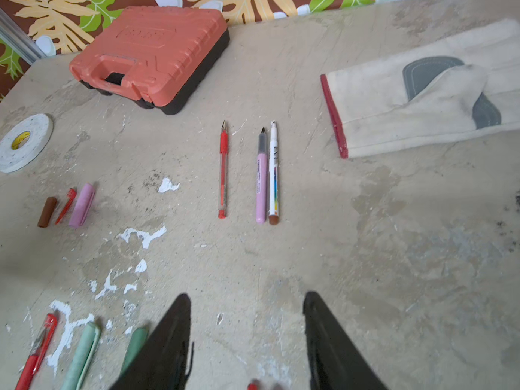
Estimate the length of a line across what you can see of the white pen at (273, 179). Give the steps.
True size ≈ 13.0 cm
Endpoints: (273, 120), (273, 224)
Apparent size = 224 - 120 = 104 px
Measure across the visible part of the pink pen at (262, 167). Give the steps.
True size ≈ 12.0 cm
Endpoints: (261, 223), (263, 127)
Apparent size = √((263 - 261)² + (223 - 127)²) = 96 px
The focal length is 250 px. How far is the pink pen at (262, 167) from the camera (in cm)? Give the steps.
Depth = focal length · true size / apparent size = 250 · 12.0 / 96 = 31.2 cm
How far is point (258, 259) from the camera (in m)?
0.259
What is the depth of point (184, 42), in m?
0.400
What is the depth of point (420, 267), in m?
0.218
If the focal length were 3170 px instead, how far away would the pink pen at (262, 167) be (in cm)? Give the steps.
Depth = focal length · true size / apparent size = 3170 · 12.0 / 96 = 396.2 cm
